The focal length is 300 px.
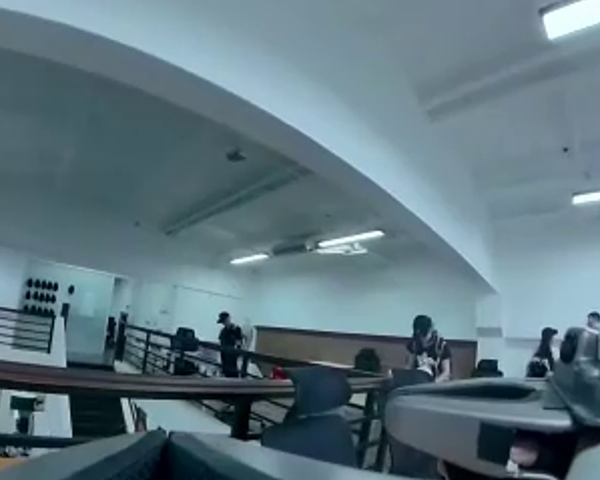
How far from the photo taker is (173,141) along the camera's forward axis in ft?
11.269

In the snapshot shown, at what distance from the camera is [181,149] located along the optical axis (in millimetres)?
3626

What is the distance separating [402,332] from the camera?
5367 mm

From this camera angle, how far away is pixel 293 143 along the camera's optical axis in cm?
163.6

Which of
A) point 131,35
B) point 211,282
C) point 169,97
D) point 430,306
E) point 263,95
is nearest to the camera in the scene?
point 131,35

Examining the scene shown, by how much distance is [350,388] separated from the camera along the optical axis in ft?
3.674

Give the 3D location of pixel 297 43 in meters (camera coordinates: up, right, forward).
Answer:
(1.199, 0.068, 1.818)

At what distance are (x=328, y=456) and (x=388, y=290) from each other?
16.218ft

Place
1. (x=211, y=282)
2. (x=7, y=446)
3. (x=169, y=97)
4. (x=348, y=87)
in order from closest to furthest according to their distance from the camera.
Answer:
(x=7, y=446)
(x=169, y=97)
(x=348, y=87)
(x=211, y=282)

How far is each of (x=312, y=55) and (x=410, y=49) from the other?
4.326 feet

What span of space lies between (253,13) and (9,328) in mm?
6054

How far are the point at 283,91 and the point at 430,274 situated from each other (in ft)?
15.420

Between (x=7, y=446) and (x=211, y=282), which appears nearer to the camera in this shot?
(x=7, y=446)

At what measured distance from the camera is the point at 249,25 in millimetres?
1509

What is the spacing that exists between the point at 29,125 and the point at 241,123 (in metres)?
3.049

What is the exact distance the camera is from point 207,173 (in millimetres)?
4212

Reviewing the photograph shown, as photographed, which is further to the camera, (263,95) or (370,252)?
(370,252)

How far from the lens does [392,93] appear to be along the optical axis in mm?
2731

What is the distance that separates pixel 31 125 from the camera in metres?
2.526

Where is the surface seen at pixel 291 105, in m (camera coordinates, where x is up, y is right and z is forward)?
(0.682, -0.009, 1.570)

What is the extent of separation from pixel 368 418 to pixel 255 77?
2134 millimetres

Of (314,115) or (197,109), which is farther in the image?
(314,115)

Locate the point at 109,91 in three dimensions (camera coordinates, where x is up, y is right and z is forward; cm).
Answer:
(156.9, -172.0, 248.0)
